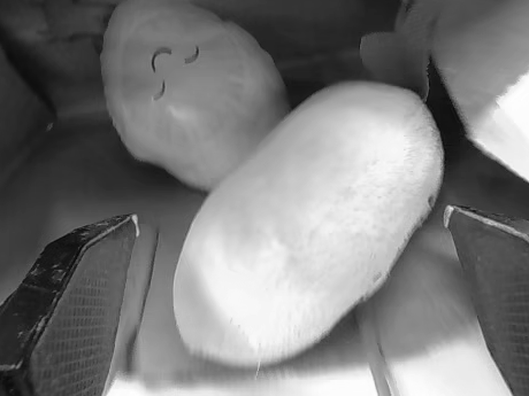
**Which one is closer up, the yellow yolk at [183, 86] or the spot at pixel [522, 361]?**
the spot at pixel [522, 361]

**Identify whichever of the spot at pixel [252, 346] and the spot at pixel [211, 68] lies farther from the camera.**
The spot at pixel [211, 68] is the farther one.

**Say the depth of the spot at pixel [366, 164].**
Close to 107 millimetres.

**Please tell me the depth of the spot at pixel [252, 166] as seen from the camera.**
Roughly 124 millimetres from the viewpoint.

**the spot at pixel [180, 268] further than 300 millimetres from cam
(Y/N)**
N

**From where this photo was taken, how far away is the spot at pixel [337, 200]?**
Maybe 106 millimetres.

